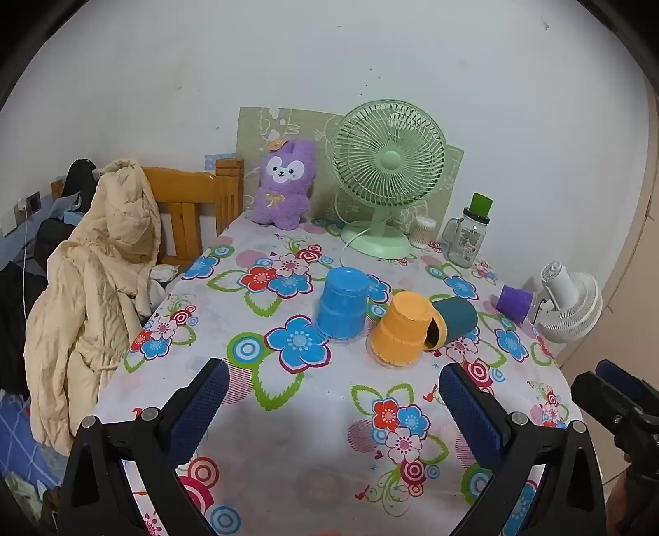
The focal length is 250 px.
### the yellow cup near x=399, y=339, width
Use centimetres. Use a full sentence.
A grasp on the yellow cup near x=399, y=339 requires a jaw opening of about 9.0 centimetres.

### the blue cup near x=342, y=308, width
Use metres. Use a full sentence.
The blue cup near x=342, y=308 is approximately 0.058 metres in width.

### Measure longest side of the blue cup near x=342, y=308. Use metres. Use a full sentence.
Measured end to end, the blue cup near x=342, y=308 is approximately 0.092 metres.

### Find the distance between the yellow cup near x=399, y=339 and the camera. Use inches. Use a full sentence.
The camera is separated from the yellow cup near x=399, y=339 by 11.0 inches.

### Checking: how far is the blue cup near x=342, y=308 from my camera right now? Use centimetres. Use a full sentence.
The camera sees the blue cup near x=342, y=308 at a depth of 30.0 centimetres.

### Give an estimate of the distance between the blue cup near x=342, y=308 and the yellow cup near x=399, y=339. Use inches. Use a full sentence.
The yellow cup near x=399, y=339 lies at a distance from the blue cup near x=342, y=308 of about 3.0 inches.

